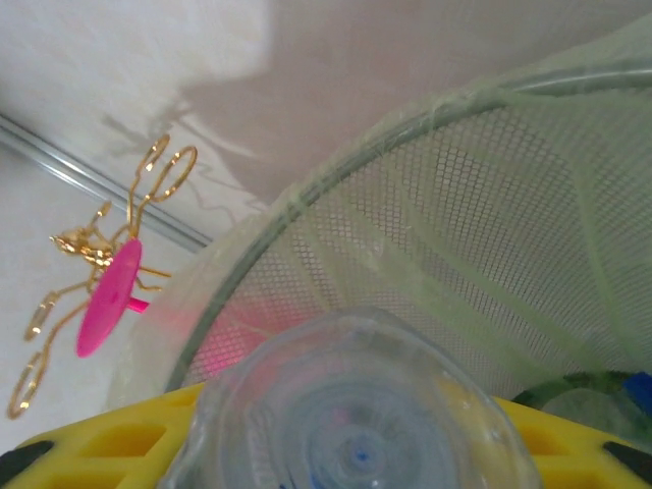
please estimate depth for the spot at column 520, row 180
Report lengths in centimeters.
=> Depth: 15.7 cm.
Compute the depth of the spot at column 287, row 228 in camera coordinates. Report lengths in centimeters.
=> About 19.3 cm.
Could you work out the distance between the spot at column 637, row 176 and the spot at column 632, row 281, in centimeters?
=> My estimate is 7.6 cm.
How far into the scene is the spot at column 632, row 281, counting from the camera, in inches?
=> Estimated at 7.1 in.
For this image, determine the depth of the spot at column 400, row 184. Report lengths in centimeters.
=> 17.8 cm from the camera.
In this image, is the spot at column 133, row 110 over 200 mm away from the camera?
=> Yes.
